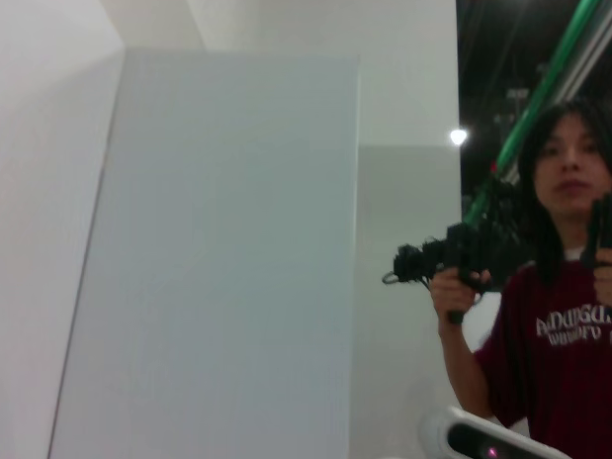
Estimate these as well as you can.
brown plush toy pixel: not visible
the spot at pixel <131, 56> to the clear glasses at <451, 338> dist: not in frame
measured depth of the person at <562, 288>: 107.7 cm
